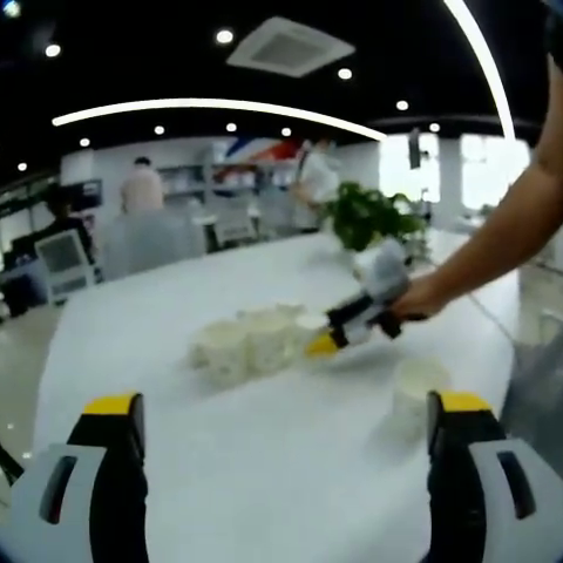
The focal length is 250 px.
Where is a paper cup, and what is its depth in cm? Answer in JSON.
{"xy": [221, 343], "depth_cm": 33.7}
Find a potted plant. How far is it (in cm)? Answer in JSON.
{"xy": [364, 216], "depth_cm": 72.8}
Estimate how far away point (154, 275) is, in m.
0.932
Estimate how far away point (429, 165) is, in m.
4.344
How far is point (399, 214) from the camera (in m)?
0.749
